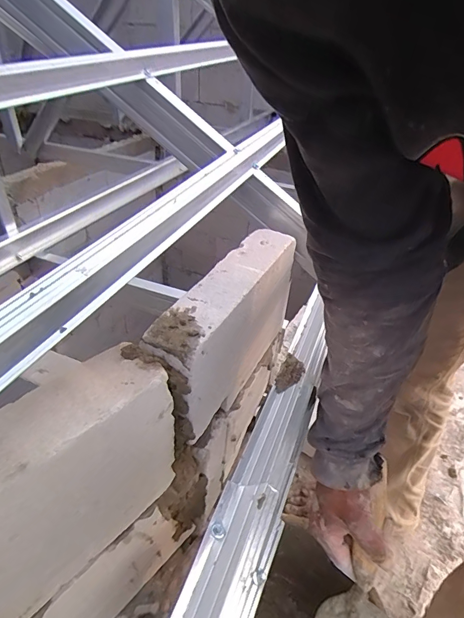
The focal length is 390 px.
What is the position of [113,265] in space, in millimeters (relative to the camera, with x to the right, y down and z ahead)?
(-113, -41, 370)

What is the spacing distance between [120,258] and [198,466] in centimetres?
31.3

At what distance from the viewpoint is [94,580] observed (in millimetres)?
425

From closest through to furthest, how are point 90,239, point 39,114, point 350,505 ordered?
1. point 350,505
2. point 90,239
3. point 39,114

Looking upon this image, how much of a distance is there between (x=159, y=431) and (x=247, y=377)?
280 mm

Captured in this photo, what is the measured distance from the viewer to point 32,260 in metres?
1.020

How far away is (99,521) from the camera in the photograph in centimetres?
38.0

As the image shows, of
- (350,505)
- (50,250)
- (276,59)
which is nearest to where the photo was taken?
(276,59)

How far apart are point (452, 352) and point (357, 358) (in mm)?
160

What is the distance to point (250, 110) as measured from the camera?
8.150 feet

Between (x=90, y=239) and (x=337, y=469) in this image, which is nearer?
(x=337, y=469)

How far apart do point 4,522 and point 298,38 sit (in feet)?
1.193

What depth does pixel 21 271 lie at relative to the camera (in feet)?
3.263

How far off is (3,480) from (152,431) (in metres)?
0.150

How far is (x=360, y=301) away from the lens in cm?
34.8

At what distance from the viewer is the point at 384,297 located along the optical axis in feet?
1.122

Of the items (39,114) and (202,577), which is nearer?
(202,577)

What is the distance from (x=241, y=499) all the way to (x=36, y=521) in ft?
0.557

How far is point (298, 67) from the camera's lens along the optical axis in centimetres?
20.2

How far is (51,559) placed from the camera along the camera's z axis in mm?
342

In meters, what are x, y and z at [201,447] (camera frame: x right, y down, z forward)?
(-0.042, 0.194, 0.530)

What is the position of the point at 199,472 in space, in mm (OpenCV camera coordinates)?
(-46, 228, 528)

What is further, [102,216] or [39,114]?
[39,114]
